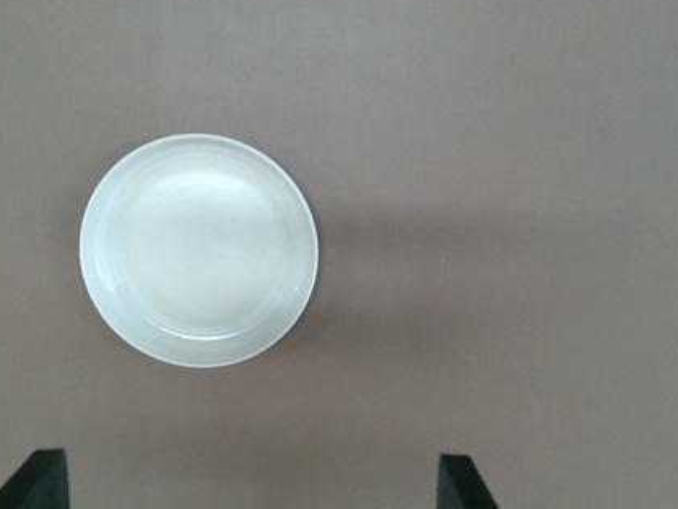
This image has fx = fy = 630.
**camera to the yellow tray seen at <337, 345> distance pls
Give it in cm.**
I don't see a yellow tray.

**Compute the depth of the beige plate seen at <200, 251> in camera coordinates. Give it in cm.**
53.5 cm

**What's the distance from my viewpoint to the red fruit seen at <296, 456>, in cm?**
I can't spot any red fruit.

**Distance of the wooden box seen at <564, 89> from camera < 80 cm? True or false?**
I don't see the wooden box anywhere in the frame.

